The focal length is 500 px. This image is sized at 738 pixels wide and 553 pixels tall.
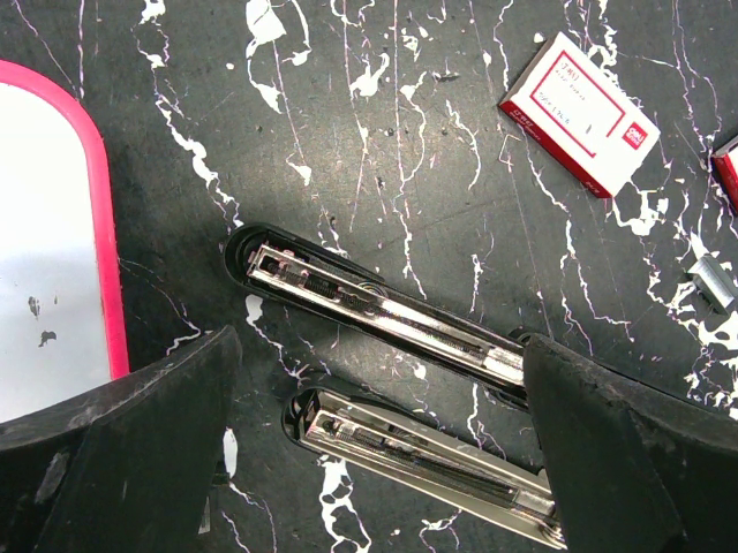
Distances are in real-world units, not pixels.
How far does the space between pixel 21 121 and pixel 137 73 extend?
7.1 cm

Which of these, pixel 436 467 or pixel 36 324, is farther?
pixel 436 467

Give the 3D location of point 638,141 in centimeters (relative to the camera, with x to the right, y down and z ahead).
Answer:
(12.5, -6.3, 22.6)

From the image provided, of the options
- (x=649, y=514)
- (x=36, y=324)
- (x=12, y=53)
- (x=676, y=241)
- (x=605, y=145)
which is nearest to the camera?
(x=649, y=514)

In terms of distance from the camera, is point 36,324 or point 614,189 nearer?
point 36,324

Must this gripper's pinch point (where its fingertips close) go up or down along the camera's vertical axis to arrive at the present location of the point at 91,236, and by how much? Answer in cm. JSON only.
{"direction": "up", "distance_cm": 3.1}

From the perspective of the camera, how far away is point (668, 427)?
7.5 centimetres

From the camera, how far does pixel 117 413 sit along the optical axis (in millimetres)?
86

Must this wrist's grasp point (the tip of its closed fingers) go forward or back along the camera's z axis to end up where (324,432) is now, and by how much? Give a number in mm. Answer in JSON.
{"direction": "forward", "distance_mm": 52}

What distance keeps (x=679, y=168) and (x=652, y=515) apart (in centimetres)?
22.2

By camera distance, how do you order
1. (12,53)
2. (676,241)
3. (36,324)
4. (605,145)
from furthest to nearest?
1. (676,241)
2. (605,145)
3. (12,53)
4. (36,324)

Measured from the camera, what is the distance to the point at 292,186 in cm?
21.4

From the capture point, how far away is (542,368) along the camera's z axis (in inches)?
5.04

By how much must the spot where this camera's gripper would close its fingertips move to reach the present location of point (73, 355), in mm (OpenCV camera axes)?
(-93, 5, 5)

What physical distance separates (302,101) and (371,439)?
144 millimetres

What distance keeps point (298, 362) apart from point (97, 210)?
0.343 ft

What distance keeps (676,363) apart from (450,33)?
203 mm

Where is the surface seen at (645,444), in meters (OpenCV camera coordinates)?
(0.044, 0.027, 0.077)

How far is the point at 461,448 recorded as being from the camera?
22.2 centimetres

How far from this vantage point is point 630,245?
0.244m

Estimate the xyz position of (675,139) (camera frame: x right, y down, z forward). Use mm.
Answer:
(152, -68, 241)

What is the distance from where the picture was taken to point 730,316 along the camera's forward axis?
25.9 cm

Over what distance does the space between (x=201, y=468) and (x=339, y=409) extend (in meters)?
0.086

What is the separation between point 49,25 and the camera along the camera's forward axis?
0.629 ft

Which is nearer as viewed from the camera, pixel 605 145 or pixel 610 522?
pixel 610 522

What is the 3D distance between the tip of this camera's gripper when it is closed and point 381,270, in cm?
7.8

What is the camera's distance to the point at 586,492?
0.100 metres
